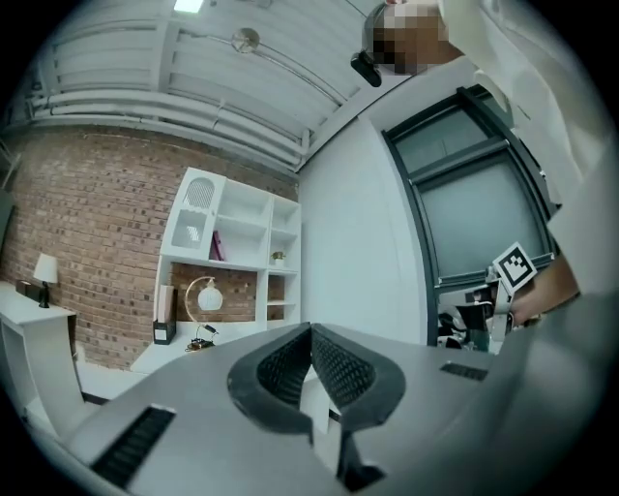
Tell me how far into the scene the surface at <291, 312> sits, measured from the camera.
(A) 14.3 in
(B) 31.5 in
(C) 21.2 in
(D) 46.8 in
(D) 46.8 in
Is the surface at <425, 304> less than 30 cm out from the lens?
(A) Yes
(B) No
(B) No
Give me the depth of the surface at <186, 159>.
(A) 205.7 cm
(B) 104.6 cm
(B) 104.6 cm
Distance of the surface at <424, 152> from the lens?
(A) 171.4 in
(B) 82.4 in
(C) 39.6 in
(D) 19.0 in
(C) 39.6 in
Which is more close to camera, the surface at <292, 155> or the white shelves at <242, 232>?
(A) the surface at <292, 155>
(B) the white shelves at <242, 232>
(B) the white shelves at <242, 232>
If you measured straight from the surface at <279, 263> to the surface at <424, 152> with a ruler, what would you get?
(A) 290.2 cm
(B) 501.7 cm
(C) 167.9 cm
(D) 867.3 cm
(C) 167.9 cm
